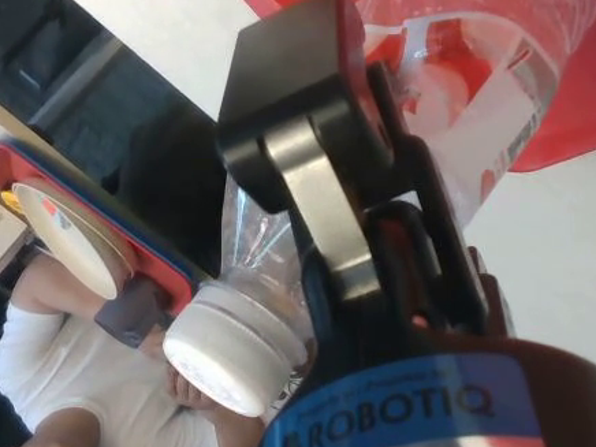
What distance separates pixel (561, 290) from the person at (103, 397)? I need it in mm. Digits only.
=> 1397
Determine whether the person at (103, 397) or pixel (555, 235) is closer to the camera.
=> pixel (555, 235)
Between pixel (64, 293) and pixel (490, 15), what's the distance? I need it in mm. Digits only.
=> 1512
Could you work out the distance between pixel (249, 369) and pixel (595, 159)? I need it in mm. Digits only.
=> 274
